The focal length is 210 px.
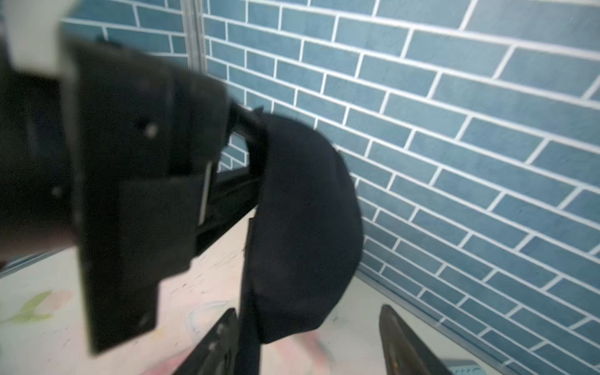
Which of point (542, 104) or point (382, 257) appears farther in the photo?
point (382, 257)

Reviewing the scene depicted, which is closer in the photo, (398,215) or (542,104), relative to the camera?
(542,104)

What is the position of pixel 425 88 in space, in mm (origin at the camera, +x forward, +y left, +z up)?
(330, -192, 155)

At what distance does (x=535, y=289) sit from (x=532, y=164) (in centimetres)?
20.5

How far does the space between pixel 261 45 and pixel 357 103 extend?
0.252 meters

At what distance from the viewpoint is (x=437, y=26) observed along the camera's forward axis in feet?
0.973

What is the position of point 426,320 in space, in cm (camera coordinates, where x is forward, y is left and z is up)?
(47.1, -27.6, -26.4)

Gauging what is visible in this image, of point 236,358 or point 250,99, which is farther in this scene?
point 250,99

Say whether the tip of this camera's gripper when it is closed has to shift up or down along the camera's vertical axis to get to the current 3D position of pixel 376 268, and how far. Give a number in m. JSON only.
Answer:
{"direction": "down", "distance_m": 0.119}

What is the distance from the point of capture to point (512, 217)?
1.087 feet

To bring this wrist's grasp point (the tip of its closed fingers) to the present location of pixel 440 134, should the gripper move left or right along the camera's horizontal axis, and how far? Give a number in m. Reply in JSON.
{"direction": "right", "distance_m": 0.223}

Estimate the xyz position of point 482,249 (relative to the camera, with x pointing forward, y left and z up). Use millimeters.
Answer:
(372, -318, -91)

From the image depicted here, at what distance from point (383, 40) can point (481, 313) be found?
509mm

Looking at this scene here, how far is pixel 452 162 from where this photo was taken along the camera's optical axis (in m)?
0.348

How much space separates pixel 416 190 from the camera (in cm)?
39.6

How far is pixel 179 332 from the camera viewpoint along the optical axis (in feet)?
1.202

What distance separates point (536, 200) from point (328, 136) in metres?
0.344

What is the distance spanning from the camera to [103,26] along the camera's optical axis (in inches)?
16.38

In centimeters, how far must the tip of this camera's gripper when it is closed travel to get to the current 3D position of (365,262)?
47.6

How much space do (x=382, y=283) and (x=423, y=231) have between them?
0.178 meters

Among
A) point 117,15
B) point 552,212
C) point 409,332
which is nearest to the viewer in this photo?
point 409,332

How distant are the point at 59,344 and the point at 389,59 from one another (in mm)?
669

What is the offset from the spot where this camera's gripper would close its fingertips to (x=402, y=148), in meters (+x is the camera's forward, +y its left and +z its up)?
(0.286, -0.180, 0.127)

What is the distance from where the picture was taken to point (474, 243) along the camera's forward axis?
37.5 cm

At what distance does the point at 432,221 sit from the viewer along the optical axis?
1.317ft

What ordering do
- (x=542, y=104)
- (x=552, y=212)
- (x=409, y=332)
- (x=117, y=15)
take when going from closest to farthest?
(x=409, y=332) → (x=542, y=104) → (x=552, y=212) → (x=117, y=15)

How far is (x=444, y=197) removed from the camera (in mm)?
375
